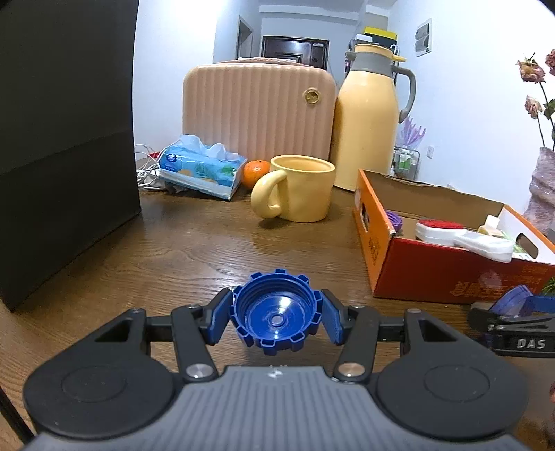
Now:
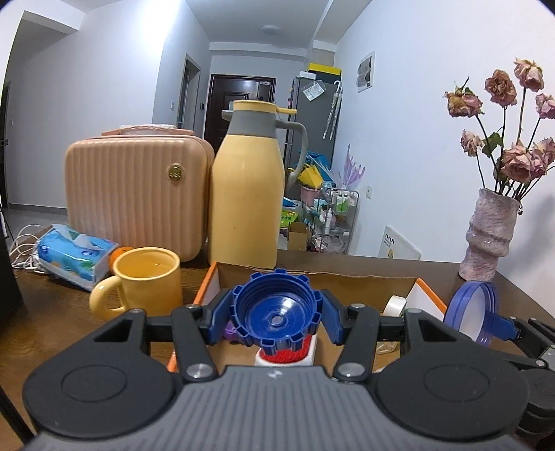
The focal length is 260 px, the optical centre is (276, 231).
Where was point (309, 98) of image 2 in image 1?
hidden
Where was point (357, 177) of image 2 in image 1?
[417, 138]
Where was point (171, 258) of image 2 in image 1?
[320, 164]
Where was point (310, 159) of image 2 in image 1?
hidden
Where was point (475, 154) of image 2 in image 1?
[536, 117]
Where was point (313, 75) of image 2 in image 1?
[370, 38]
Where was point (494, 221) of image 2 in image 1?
[553, 175]
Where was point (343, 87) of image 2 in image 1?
[399, 51]
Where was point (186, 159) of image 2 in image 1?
[322, 85]
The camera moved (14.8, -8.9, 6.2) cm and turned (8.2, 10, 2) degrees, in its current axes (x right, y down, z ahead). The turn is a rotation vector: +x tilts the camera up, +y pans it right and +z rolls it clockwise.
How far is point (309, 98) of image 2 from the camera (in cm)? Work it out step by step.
Match in image 1: hidden, so can't triangulate
Estimated depth: about 269.7 cm
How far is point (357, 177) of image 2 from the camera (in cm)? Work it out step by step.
Match in image 1: (417, 138)
Lens distortion: too large to triangulate
Estimated depth: about 210.6 cm
